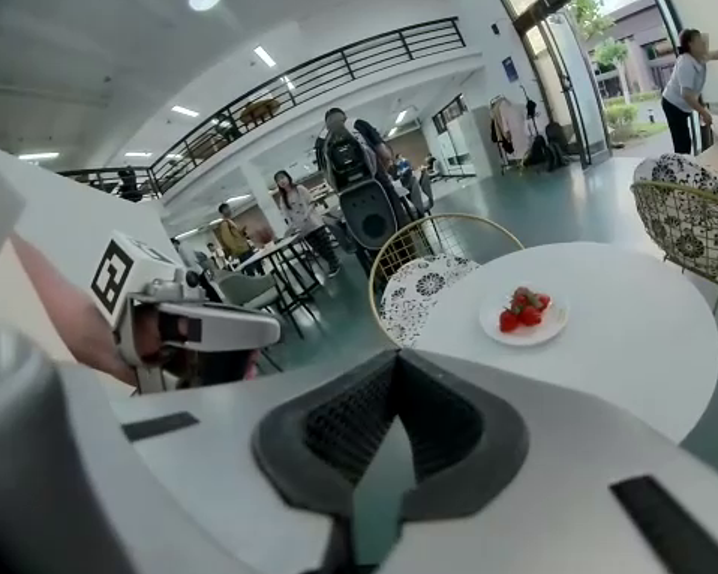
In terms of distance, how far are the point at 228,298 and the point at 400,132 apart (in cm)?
475.1

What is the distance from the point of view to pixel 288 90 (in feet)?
10.74

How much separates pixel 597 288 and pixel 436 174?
523.8 centimetres

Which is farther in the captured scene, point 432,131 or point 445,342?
point 432,131

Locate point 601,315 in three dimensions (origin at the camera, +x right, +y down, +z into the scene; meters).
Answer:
(0.360, 0.064, 0.232)

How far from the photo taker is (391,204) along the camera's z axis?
1.39m

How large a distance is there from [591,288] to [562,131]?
4.15m

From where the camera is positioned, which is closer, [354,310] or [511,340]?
[511,340]

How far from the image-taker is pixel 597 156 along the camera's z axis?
1708 mm

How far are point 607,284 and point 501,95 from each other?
4637 millimetres

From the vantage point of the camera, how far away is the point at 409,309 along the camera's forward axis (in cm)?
73.6

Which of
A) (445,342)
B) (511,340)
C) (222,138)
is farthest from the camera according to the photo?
(222,138)

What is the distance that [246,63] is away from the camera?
293.7 cm

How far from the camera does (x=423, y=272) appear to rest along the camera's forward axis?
0.79 metres

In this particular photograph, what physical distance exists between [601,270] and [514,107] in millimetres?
4168

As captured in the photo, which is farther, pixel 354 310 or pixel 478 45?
pixel 478 45

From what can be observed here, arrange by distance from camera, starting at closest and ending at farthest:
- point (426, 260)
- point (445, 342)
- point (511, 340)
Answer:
1. point (511, 340)
2. point (445, 342)
3. point (426, 260)

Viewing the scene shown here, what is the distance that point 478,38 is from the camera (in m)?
2.27

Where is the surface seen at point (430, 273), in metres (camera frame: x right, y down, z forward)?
(0.254, -0.044, 0.780)

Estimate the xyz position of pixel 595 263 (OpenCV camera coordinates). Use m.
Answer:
(0.456, -0.025, 0.299)

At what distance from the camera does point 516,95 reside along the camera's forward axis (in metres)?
2.39

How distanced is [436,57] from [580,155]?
320.0 cm

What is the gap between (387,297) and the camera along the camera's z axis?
0.77 metres
